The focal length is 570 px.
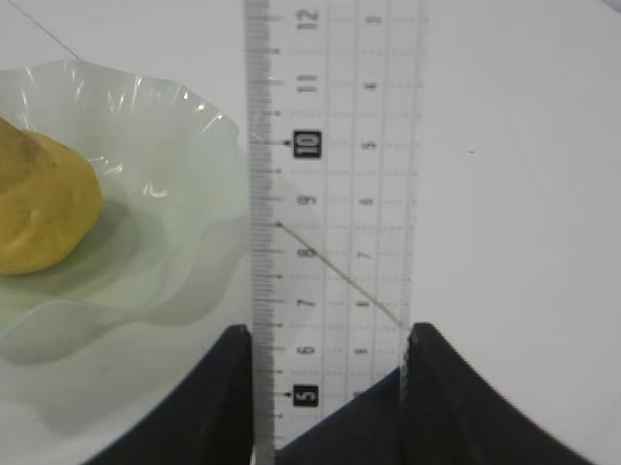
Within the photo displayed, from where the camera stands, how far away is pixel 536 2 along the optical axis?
0.697 m

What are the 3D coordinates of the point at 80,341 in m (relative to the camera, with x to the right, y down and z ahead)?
(-0.110, 0.052, 0.280)

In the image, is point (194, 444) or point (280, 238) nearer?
point (194, 444)

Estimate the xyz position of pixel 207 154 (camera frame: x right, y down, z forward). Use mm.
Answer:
(-60, -46, 336)

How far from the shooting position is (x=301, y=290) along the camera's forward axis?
11.4cm

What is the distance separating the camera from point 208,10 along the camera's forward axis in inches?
23.47

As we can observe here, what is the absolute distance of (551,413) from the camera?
26.6 centimetres

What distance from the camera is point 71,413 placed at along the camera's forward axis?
25.2cm

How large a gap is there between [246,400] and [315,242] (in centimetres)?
3.2

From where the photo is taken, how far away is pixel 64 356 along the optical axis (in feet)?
0.896

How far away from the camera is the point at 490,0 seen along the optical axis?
68.8 centimetres

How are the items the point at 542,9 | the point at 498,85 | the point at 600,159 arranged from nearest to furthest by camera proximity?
the point at 600,159 → the point at 498,85 → the point at 542,9

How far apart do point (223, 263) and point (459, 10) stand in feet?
1.594

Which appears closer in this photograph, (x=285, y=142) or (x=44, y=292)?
(x=285, y=142)

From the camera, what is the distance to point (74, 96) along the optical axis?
36.4 centimetres

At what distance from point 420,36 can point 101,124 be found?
307 mm

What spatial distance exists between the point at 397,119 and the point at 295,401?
62 mm

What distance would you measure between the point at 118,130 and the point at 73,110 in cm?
3.0

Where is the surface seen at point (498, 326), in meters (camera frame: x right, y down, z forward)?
(0.101, 0.051, 0.304)

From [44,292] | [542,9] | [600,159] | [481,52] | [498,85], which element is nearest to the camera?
[44,292]

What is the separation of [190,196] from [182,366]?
10.8cm

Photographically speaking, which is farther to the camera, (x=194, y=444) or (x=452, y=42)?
(x=452, y=42)

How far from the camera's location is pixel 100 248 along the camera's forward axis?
1.065 ft
